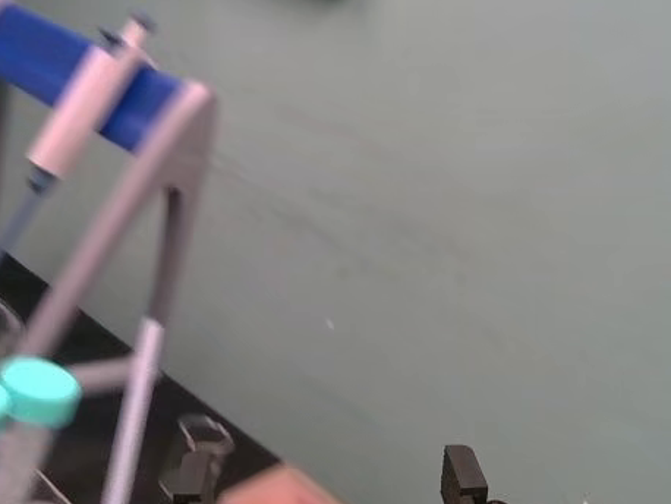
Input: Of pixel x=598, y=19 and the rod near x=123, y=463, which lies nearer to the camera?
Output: It's the rod near x=123, y=463.
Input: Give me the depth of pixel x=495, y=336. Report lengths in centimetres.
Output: Pixel x=495, y=336 sits about 70.2 centimetres away.
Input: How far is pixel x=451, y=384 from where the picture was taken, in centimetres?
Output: 72.0 centimetres from the camera.
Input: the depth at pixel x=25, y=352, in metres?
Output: About 0.401 metres from the camera.
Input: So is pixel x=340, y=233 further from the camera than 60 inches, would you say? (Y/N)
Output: N
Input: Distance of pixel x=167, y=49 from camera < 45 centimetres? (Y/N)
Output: N
